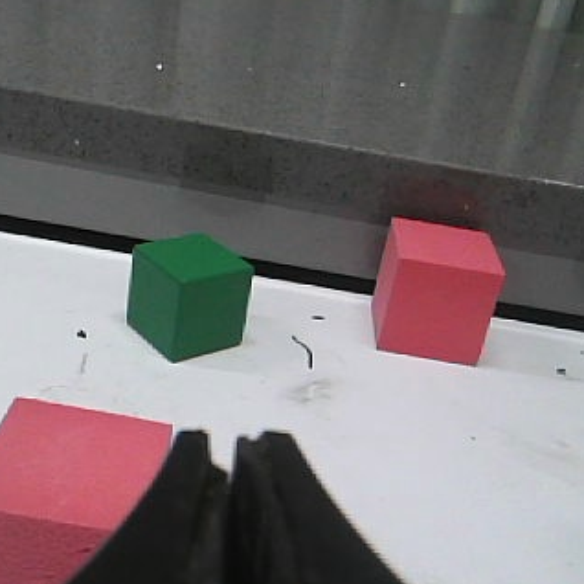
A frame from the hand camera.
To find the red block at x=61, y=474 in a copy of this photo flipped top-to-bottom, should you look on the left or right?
left

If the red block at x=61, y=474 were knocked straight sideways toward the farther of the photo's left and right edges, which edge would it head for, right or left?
right

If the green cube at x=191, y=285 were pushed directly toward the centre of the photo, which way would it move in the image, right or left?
right

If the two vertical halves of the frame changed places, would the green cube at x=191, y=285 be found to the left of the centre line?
no

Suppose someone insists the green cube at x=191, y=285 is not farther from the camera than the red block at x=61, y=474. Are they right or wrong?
wrong

